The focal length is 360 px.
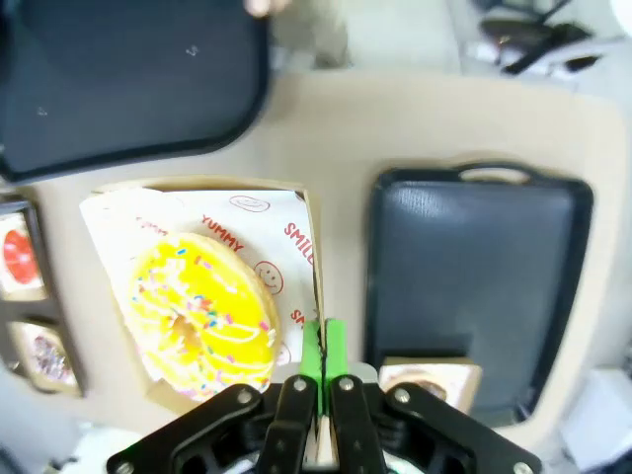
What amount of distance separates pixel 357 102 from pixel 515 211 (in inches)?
8.74

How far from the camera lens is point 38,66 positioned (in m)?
0.344

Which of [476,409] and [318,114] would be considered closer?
[318,114]

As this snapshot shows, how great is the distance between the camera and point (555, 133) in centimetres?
34.6

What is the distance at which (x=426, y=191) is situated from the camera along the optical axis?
1.248 feet

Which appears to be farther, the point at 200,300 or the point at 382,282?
the point at 382,282

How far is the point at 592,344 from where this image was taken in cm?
140.4

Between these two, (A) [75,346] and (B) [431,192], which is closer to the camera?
(B) [431,192]

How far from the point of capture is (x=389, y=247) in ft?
1.324

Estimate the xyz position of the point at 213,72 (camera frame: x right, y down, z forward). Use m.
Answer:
(-0.116, -0.187, 0.346)

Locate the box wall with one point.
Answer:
[319, 297]

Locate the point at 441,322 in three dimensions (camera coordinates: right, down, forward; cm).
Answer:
(15.4, 9.8, 43.1)

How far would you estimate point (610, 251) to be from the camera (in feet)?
1.267

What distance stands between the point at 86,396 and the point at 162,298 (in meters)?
0.624

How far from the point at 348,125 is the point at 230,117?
12.7 cm

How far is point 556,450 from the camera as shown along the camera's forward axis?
66.54 inches

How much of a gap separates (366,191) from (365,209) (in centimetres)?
2.1

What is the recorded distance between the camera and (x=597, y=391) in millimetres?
1387
